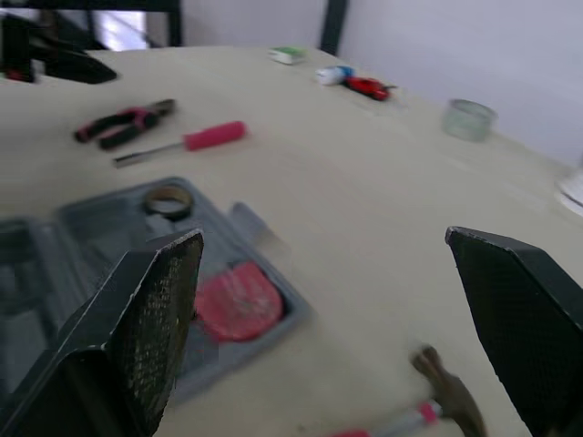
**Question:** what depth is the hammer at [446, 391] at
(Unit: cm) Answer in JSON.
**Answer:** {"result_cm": 22.8}

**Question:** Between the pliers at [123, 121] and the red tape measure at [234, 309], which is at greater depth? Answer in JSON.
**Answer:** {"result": "pliers"}

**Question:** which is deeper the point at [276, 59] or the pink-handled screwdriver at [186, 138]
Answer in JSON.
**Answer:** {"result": "point at [276, 59]"}

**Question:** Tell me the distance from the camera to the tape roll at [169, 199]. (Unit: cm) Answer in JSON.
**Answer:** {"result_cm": 33.1}

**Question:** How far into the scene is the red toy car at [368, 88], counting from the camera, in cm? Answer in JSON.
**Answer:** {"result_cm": 66.2}

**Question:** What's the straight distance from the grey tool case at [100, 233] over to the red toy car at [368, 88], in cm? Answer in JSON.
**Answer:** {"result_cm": 54.2}

